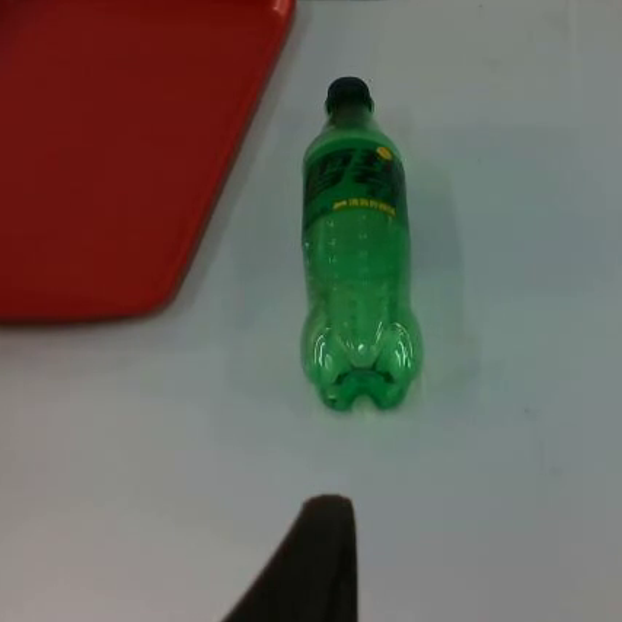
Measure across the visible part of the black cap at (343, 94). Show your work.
True size: about 2.6 cm
Edges: (329, 95), (369, 93)
Apparent size = sqrt((369 - 329)^2 + (95 - 93)^2) = 40 px
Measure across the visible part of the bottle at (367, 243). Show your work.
True size: about 5.7 cm
Edges: (303, 243), (408, 243)
Apparent size = 408 - 303 = 105 px
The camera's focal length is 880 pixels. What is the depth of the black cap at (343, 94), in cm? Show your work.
Depth = focal length * true size / apparent size = 880 * 2.6 / 40 = 57.2 cm
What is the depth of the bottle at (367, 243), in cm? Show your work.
Depth = focal length * true size / apparent size = 880 * 5.7 / 105 = 47.8 cm
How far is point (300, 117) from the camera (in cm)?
62.4
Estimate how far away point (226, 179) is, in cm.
58.4
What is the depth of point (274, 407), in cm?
46.6
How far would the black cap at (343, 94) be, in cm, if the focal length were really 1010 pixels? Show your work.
Depth = focal length * true size / apparent size = 1010 * 2.6 / 40 = 65.7 cm
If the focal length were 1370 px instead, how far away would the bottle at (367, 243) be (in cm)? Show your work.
Depth = focal length * true size / apparent size = 1370 * 5.7 / 105 = 74.4 cm
